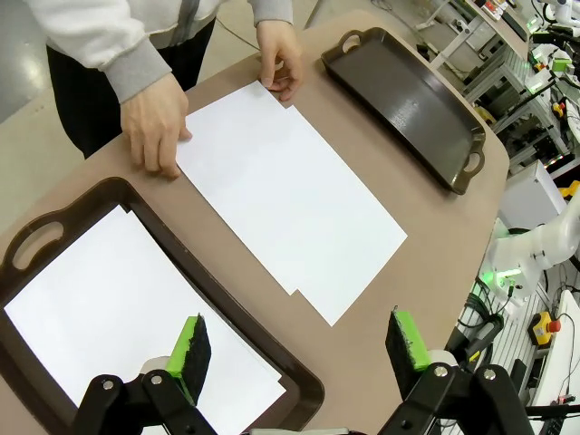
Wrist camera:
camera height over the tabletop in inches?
16.0 inches
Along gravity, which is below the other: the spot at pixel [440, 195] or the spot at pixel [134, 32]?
The spot at pixel [440, 195]
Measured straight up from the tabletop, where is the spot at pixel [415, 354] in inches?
12.1 inches
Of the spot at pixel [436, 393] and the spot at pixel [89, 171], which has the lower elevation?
The spot at pixel [89, 171]
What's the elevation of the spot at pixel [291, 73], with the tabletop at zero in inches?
2.3 inches
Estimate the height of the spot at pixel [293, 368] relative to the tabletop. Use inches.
0.7 inches
